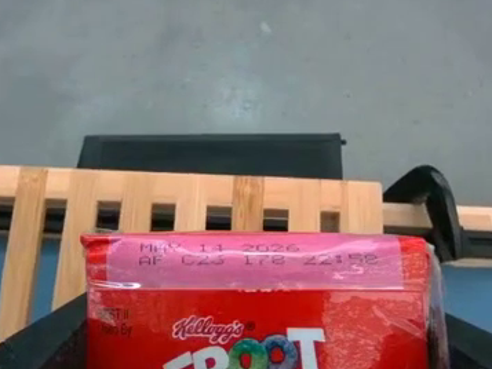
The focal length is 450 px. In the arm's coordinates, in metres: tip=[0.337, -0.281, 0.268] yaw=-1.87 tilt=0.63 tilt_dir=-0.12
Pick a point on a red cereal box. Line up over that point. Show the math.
Red cereal box: at (262, 349)
Spot straight below the gripper: (251, 307)
Offset right in the picture ≈ 0.003 m
Offset up in the picture ≈ -0.010 m
Picture right, in the arm's axes = (cos(yaw), sin(yaw)) = (cos(-1.87), sin(-1.87)) = (-0.295, -0.956)
Picture up, in the arm's axes = (-sin(yaw), cos(yaw)) = (0.956, -0.295)
Move = offset right * picture right + offset up * picture up = 0.003 * (-0.295, -0.956) + (-0.010) * (0.956, -0.295) = (-0.010, 0.000) m
New position = tip + move = (0.337, -0.281) + (-0.010, 0.000) = (0.327, -0.281) m
Length of the move = sqrt((-0.010)^2 + 0.000^2) = 0.010 m
Lined up already (within 0.02 m)? 0.010 < 0.02, so yes
